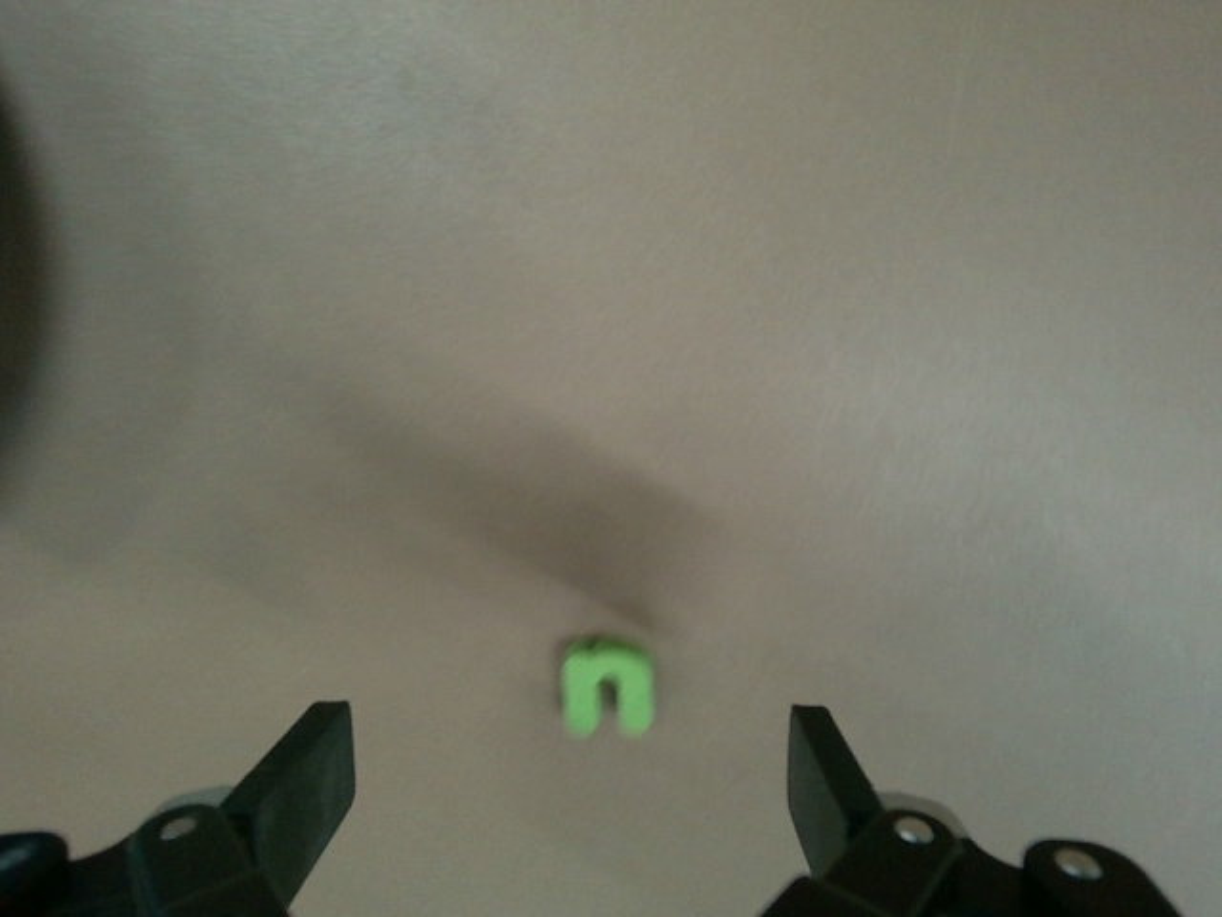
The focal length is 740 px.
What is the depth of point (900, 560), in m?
0.20
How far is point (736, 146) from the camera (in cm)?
17.6
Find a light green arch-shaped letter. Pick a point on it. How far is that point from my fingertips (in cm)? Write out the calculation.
Where the fingertips would meet: pixel (570, 746), depth: about 16.4 cm
Light green arch-shaped letter: pixel (600, 663), depth: about 19.6 cm
Forward = object depth - fingertip depth = 19.6 - 16.4 = 3.2 cm
Right of the fingertips: about 0.6 cm
Down from the fingertips: about -1.0 cm
Distance = sqrt(forward^2 + right^2 + down^2) = sqrt(3.2^2 + 0.6^2 + (-1.0)^2) = 3.4 cm
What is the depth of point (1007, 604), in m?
0.20
